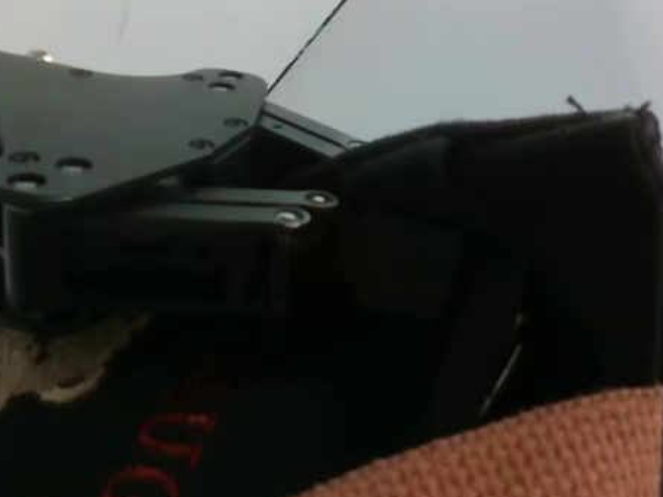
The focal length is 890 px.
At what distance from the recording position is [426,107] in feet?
2.593

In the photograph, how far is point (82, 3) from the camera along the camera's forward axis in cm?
73.3

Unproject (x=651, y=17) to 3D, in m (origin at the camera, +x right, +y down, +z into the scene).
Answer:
(0.255, -0.184, 0.730)

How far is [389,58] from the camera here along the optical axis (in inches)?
32.77

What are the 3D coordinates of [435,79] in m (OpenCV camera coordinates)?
(0.092, -0.150, 0.799)

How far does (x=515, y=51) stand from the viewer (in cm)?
77.4

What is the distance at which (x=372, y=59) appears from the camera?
33.09 inches

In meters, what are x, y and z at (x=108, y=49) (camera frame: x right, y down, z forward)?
(-0.189, -0.169, 0.760)

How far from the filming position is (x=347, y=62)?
851mm

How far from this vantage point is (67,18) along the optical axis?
0.729 meters

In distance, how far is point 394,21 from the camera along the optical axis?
851 mm

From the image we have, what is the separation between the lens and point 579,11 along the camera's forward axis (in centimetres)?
76.5
